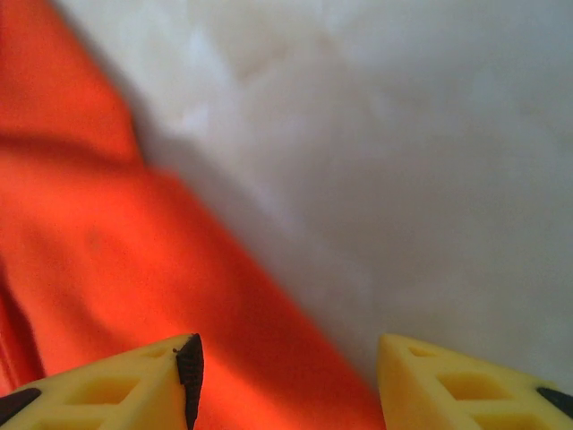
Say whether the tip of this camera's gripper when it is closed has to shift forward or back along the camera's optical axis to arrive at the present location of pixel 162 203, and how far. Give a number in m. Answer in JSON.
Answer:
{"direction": "forward", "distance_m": 0.018}

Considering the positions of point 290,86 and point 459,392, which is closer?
point 459,392

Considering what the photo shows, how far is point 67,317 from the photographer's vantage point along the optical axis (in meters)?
0.12

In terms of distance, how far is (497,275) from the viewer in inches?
3.42

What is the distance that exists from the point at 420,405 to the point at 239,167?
7.9 centimetres

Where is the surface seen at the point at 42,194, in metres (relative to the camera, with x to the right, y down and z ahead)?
(-0.088, -0.009, 0.126)

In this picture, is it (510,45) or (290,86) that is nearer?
(510,45)

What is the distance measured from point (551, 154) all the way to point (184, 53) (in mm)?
111

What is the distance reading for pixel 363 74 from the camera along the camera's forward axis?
0.10 meters

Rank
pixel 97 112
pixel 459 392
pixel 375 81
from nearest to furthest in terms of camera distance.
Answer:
pixel 459 392 < pixel 375 81 < pixel 97 112

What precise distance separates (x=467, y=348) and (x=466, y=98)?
0.06 m

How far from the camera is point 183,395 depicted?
8.0 centimetres

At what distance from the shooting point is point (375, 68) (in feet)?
0.31

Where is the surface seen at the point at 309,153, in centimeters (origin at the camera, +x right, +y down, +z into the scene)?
(0.7, -1.9, 10.3)

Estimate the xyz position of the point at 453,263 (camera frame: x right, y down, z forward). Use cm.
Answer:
(4.3, 1.2, 9.0)

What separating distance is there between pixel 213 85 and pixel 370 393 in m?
0.10

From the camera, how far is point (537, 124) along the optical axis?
0.08m

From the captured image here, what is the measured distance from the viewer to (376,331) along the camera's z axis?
0.10 m

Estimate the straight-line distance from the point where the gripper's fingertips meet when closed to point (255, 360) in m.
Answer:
0.01

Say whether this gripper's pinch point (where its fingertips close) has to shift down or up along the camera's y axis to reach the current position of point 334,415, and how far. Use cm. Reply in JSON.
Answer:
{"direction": "down", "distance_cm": 1.9}

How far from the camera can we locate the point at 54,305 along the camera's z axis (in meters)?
0.13

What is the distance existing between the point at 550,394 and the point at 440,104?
0.07 m

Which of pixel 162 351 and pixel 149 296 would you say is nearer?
pixel 162 351

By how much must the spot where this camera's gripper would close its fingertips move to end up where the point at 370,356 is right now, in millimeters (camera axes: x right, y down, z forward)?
(23, 3, 5)

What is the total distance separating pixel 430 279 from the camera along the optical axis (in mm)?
92

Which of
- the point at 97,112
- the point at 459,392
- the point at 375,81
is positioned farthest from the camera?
the point at 97,112
